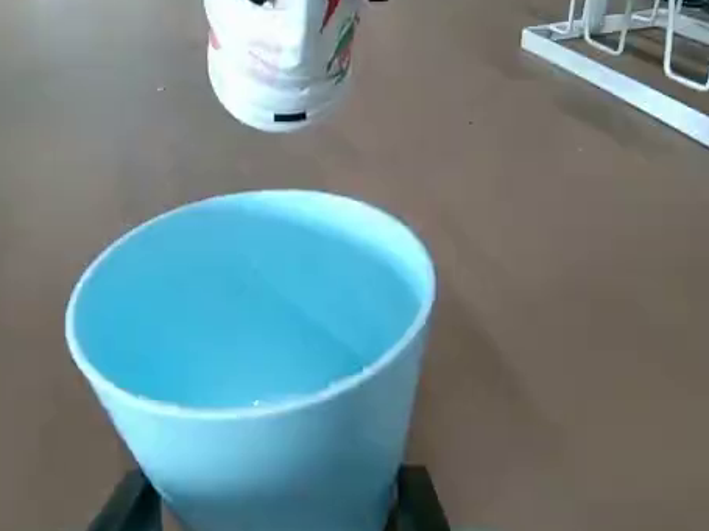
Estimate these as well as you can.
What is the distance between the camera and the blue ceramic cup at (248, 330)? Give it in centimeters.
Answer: 17.2
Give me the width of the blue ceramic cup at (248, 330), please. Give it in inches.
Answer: 2.8
